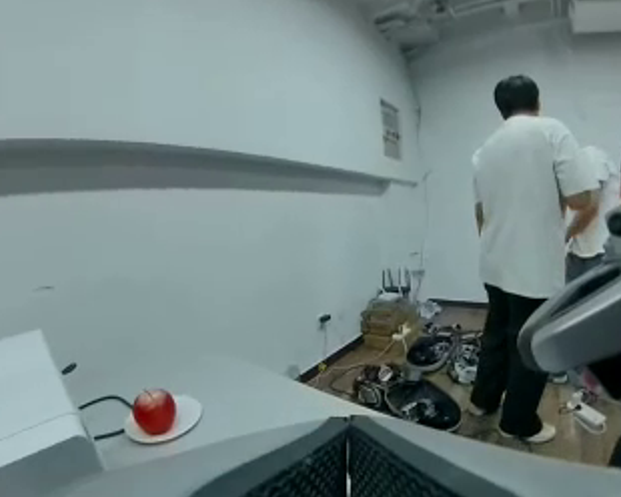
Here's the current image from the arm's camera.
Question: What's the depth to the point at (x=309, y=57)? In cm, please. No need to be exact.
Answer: I'd say 187cm.

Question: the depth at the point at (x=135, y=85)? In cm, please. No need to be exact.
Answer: Its depth is about 108cm.

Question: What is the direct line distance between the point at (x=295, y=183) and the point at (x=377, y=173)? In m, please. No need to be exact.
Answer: About 0.94m apart.

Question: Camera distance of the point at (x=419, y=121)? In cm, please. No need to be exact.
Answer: It's about 329cm away.

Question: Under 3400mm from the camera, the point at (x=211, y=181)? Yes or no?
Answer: yes

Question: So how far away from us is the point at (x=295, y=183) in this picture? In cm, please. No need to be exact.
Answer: About 199cm from the camera.

